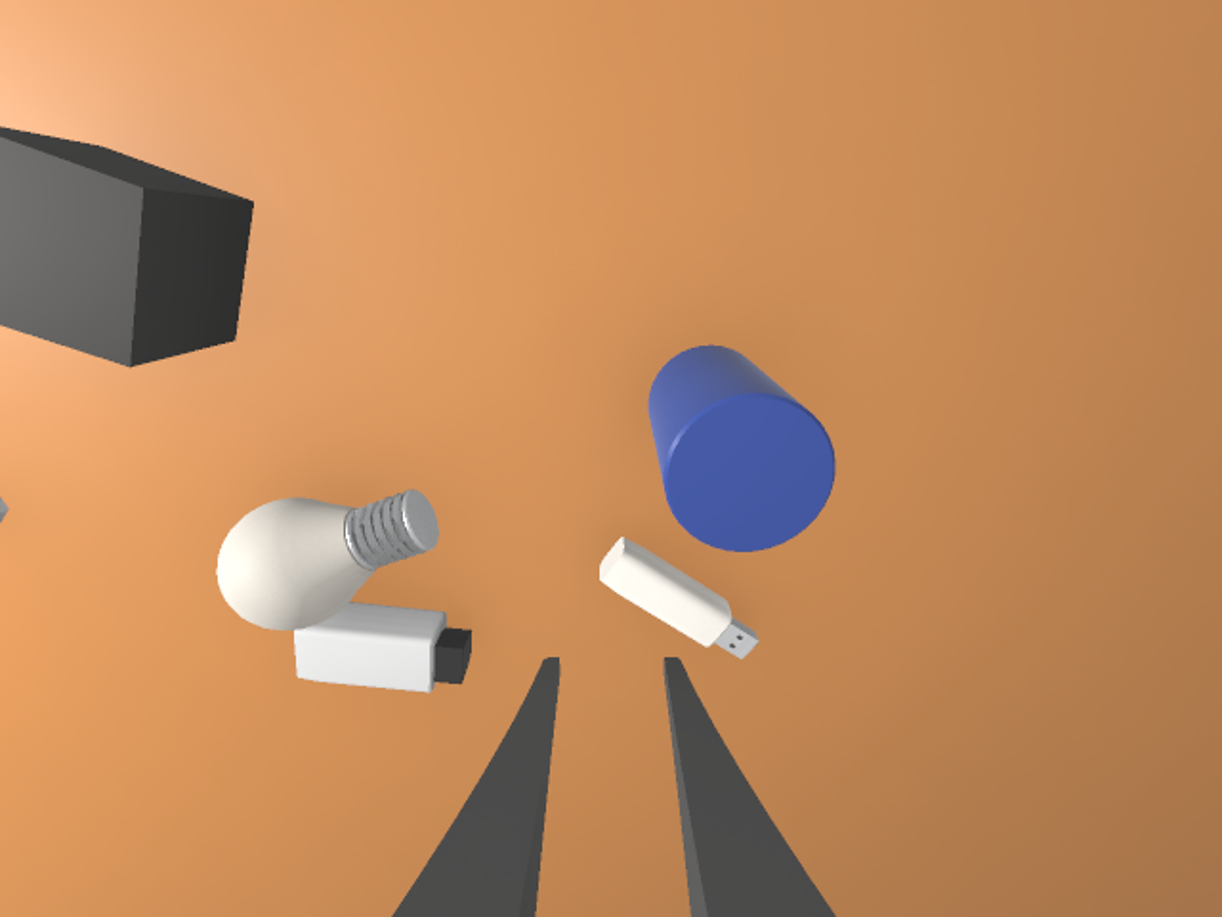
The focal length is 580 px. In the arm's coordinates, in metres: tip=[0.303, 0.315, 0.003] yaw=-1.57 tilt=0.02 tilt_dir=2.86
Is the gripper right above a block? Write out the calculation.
Block: pixel (115, 251)
Spot straight below the gripper: (612, 577)
Gap right in the image ≈ -0.093 m
Gap up in the image ≈ 0.086 m
Image right, in the arm's axes = (cos(yaw), sin(yaw)) = (cos(-1.57), sin(-1.57)) = (0.001, -1.000)
Image up, in the arm's axes = (-sin(yaw), cos(yaw)) = (1.000, 0.001)
Move = gap right × image right + gap up × image up = -0.093 × (0.001, -1.000) + 0.086 × (1.000, 0.001) = (0.086, 0.093) m
Target = tip + move = (0.303, 0.315) + (0.086, 0.093) = (0.389, 0.408) m
Distance to move = √(0.086² + 0.093²) = 0.127 m
Lined up (within 0.02 m)? 0.127 ≥ 0.02, so no
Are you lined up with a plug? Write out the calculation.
Plug: pixel (674, 598)
Spot straight below the gripper: (612, 577)
Gap right in the image ≈ 0.018 m
Gap up in the image ≈ -0.006 m
Image right, in the arm's axes = (cos(yaw), sin(yaw)) = (cos(-1.57), sin(-1.57)) = (0.001, -1.000)
Image up, in the arm's axes = (-sin(yaw), cos(yaw)) = (1.000, 0.001)
Move = gap right × image right + gap up × image up = 0.018 × (0.001, -1.000) + (-0.006) × (1.000, 0.001) = (-0.006, -0.018) m
Target = tip + move = (0.303, 0.315) + (-0.006, -0.018) = (0.297, 0.297) m
Distance to move = √((-0.006)² + (-0.018)²) = 0.019 m
Lined up (within 0.02 m)? 0.019 < 0.02, so yes
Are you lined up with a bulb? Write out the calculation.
Bulb: pixel (317, 554)
Spot straight below the gripper: (612, 577)
Gap right in the image ≈ -0.071 m
Gap up in the image ≈ 0.017 m
Image right, in the arm's axes = (cos(yaw), sin(yaw)) = (cos(-1.57), sin(-1.57)) = (0.001, -1.000)
Image up, in the arm's axes = (-sin(yaw), cos(yaw)) = (1.000, 0.001)
Move = gap right × image right + gap up × image up = -0.071 × (0.001, -1.000) + 0.017 × (1.000, 0.001) = (0.017, 0.071) m
Target = tip + move = (0.303, 0.315) + (0.017, 0.071) = (0.320, 0.386) m
Distance to move = √(0.017² + 0.071²) = 0.073 m
Lined up (within 0.02 m)? 0.073 ≥ 0.02, so no
